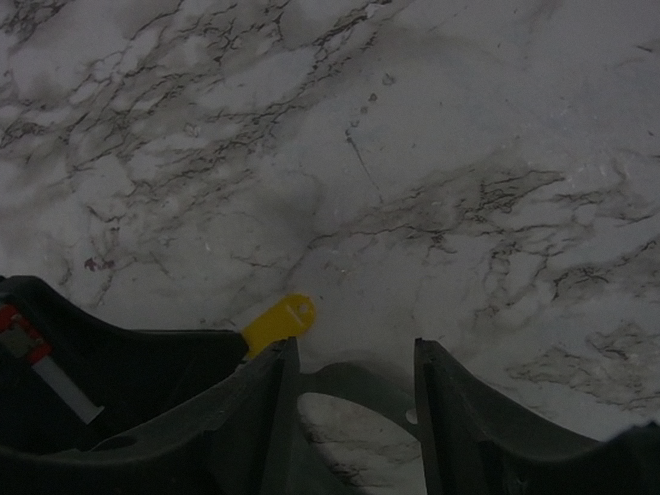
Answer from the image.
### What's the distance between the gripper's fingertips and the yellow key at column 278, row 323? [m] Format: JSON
{"result_m": 0.129}

